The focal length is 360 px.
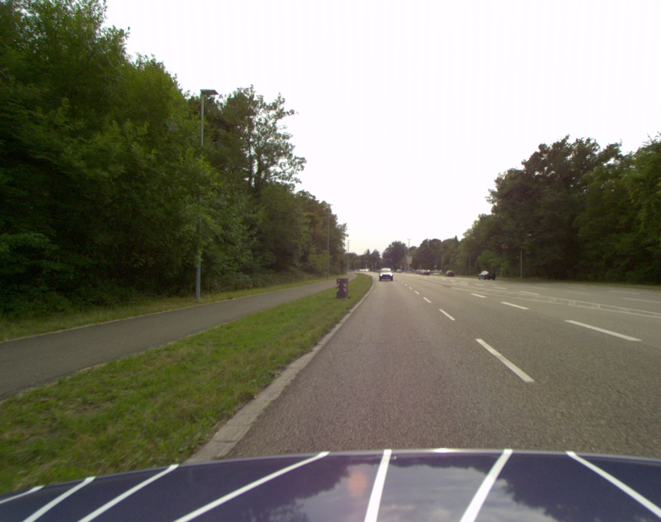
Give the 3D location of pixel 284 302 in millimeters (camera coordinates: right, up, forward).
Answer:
(-2060, -2014, 17782)

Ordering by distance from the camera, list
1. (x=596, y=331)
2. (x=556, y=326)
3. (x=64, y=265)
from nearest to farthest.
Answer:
(x=596, y=331)
(x=556, y=326)
(x=64, y=265)

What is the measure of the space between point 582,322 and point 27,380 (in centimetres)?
1260

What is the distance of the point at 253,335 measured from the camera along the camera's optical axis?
964 cm

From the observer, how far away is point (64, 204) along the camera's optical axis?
41.0ft

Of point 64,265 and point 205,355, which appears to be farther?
point 64,265

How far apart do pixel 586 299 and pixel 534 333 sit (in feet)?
40.1

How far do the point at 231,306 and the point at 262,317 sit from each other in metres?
3.28

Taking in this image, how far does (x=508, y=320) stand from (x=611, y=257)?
34443mm

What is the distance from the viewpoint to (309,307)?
15632 mm

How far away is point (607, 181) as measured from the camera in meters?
34.5

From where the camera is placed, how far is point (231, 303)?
16.8m

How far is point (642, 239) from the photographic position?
28628mm

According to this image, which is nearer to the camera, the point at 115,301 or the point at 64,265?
the point at 64,265

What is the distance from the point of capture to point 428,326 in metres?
10.3

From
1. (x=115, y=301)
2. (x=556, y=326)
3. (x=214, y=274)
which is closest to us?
(x=556, y=326)

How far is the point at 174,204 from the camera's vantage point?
13304 millimetres

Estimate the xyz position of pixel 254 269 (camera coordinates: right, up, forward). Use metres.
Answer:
(-5.00, -0.59, 25.98)

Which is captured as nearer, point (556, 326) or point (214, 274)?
point (556, 326)

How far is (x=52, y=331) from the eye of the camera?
9.09 m

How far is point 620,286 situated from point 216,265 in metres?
31.7

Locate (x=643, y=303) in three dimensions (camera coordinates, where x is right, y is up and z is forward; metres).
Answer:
(14.88, -1.99, 14.65)

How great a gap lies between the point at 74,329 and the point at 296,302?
9.38 metres
